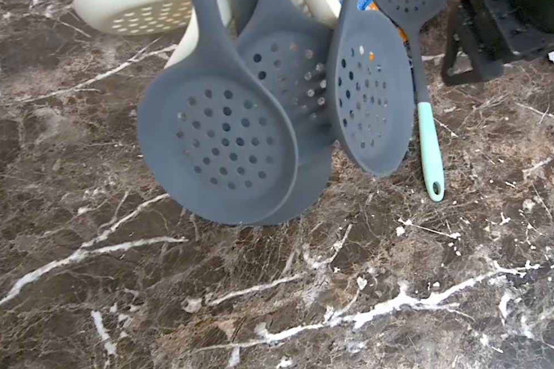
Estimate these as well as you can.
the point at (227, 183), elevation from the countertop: 11.5 centimeters
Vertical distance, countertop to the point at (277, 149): 14.4 centimeters
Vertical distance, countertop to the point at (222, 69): 17.1 centimeters
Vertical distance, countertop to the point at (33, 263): 0.0 centimeters
